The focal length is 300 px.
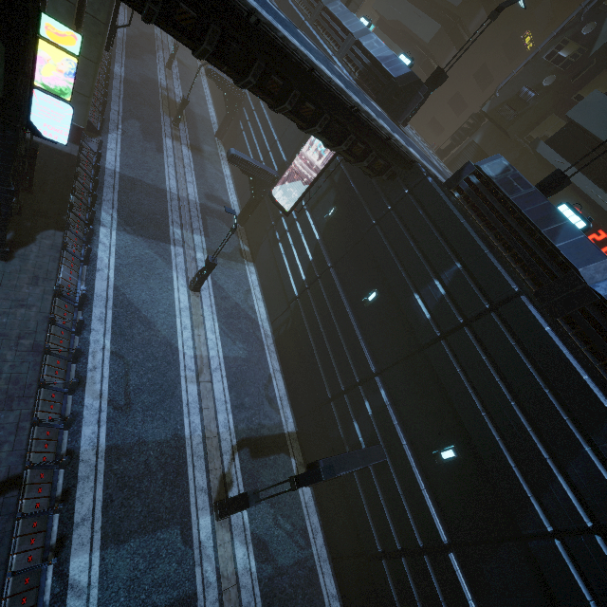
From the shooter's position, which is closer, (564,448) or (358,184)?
(564,448)

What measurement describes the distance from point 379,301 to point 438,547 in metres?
9.04

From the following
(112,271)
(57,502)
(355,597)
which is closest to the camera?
(57,502)

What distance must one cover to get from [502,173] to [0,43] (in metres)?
14.9

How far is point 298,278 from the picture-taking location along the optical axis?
17.6 meters

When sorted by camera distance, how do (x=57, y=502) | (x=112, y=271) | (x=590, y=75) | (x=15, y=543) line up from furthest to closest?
(x=590, y=75) → (x=112, y=271) → (x=57, y=502) → (x=15, y=543)

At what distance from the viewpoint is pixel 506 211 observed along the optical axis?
10.4 meters

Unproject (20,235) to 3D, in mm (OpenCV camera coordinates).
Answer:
(-11959, -2865, 12820)

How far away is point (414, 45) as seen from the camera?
3006 centimetres

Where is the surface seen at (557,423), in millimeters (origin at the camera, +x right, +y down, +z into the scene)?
(6903, 3264, 8258)

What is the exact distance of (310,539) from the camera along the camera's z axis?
13.2m

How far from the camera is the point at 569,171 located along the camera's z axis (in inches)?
656

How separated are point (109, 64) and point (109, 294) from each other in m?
20.6

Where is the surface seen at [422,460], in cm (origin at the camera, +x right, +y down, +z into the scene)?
(431, 568, 1098)

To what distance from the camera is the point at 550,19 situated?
1145 inches

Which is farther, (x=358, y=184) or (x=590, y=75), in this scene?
(x=590, y=75)

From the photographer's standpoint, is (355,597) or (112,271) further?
(112,271)

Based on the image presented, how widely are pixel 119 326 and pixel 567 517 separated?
53.9 feet

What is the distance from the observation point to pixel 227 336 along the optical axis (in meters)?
16.6

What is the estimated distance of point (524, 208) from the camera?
10.1 meters

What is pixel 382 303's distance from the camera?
13.3 m

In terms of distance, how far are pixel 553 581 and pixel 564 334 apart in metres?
6.46

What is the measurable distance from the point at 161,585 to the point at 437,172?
1929cm
